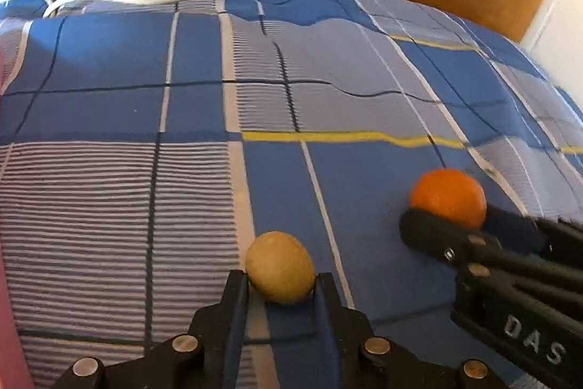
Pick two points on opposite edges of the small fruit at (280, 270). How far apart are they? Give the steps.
Actual size ≈ 2.8 cm
Opposite edges: (266, 232), (293, 303)
Size in pixels = √((293 − 266)² + (303 − 232)²) = 76 px
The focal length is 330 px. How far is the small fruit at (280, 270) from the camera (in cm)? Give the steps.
Depth = focal length × actual size / size in pixels = 330 × 2.8 / 76 = 12.2 cm
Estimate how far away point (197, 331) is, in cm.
8.4
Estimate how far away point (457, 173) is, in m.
0.146
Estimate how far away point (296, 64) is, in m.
0.230
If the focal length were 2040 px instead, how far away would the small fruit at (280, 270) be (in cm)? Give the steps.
Depth = focal length × actual size / size in pixels = 2040 × 2.8 / 76 = 75.2 cm
